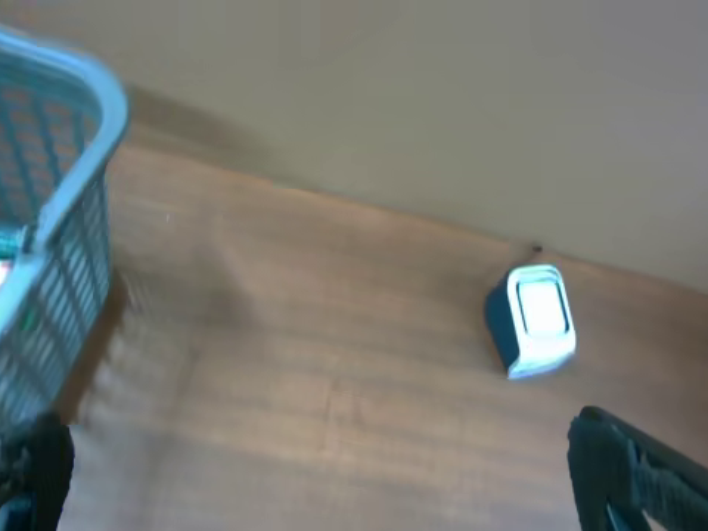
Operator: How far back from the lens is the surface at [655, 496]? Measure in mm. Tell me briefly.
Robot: Maybe 71 mm.
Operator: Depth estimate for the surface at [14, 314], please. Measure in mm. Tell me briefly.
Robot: That's 263 mm.
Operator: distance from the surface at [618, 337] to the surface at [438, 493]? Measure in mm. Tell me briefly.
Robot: ~380 mm
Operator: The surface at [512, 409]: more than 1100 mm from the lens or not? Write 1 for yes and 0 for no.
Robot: 0
